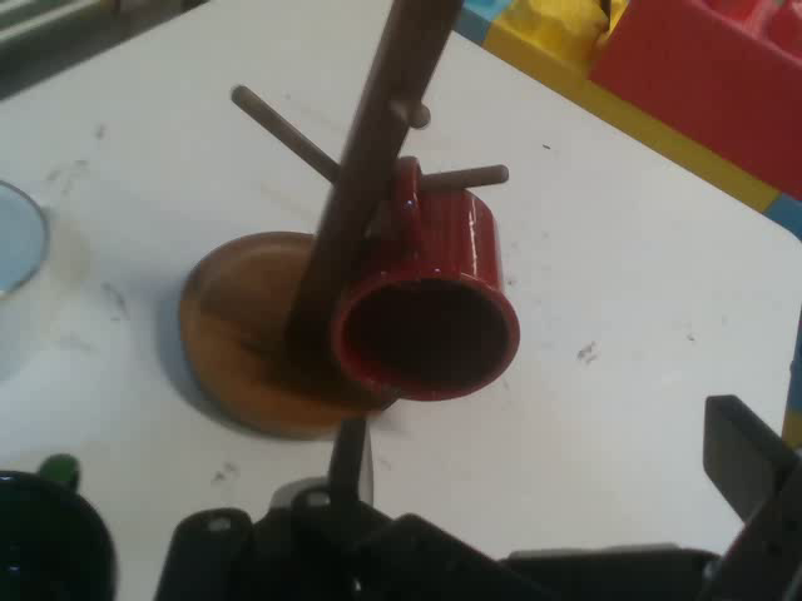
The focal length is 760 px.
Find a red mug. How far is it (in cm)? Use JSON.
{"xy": [424, 324], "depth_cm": 46.4}
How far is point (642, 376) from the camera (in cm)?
55.9
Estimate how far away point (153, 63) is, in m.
0.597
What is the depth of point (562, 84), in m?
1.040
